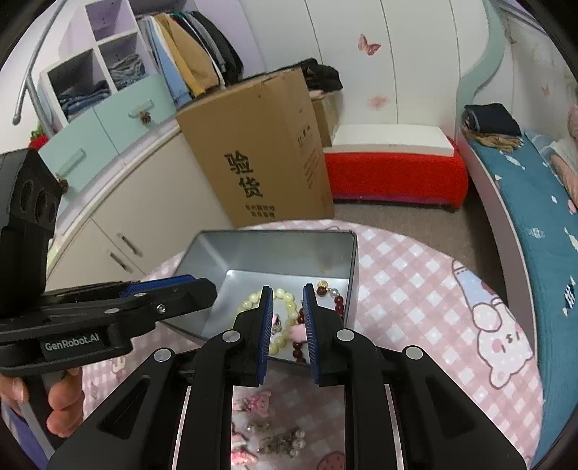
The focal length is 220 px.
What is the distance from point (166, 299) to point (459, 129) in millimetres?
1482

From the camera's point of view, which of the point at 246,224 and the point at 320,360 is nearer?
the point at 320,360

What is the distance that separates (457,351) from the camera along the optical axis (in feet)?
0.40

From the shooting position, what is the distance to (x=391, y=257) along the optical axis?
20.1 centimetres

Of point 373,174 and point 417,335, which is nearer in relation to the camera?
point 417,335

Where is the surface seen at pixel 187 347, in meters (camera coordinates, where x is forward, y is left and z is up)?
(0.197, 0.100, -0.110)

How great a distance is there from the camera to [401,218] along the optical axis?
1.11 m

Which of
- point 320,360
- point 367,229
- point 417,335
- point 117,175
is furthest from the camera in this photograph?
point 117,175

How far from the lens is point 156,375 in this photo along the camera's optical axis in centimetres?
5.4

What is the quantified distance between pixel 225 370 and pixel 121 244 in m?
0.78

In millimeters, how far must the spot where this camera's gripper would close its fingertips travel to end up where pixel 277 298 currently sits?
79

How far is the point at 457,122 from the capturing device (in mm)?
875

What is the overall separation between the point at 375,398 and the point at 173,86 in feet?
3.65

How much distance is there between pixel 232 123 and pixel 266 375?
737 millimetres

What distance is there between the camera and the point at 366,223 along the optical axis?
1171 mm

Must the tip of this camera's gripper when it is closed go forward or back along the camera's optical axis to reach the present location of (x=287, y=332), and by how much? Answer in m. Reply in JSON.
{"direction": "forward", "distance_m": 0.050}

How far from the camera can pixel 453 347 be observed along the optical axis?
0.13 meters

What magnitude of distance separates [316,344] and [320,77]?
3.679 feet

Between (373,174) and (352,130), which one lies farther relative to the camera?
(352,130)

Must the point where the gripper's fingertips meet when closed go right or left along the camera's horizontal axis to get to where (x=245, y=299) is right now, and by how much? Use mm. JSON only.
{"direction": "left", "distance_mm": 40}

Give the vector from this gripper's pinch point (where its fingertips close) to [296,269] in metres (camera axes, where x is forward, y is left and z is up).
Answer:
(0.080, -0.010, 0.009)

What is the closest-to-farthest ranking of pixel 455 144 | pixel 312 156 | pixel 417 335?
pixel 417 335 < pixel 312 156 < pixel 455 144

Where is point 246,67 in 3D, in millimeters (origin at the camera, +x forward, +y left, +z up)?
(1021, 229, 1026)

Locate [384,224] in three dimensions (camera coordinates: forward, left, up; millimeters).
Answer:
(1128, -538, 87)

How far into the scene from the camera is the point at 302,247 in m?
0.18

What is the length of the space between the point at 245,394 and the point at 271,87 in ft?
2.32

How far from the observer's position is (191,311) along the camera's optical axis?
117 mm
